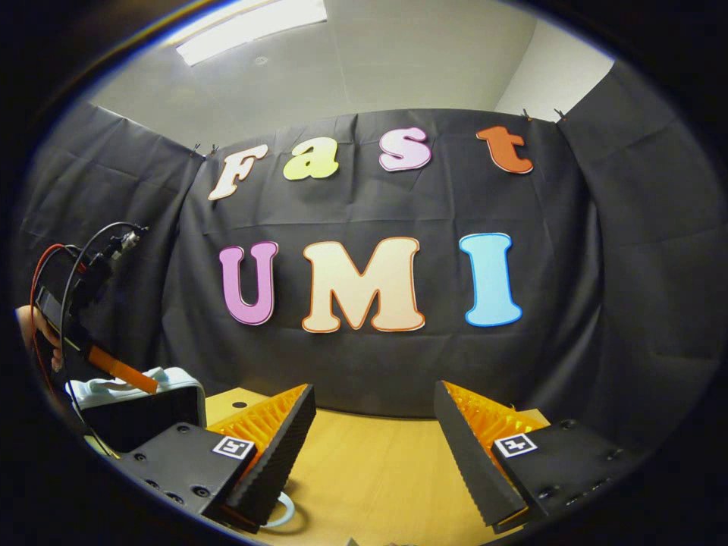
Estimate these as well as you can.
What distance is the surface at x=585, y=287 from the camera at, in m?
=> around 0.563 meters
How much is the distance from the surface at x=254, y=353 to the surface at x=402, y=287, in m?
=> around 0.594 meters
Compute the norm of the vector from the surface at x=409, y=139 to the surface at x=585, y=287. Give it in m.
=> around 0.911 meters
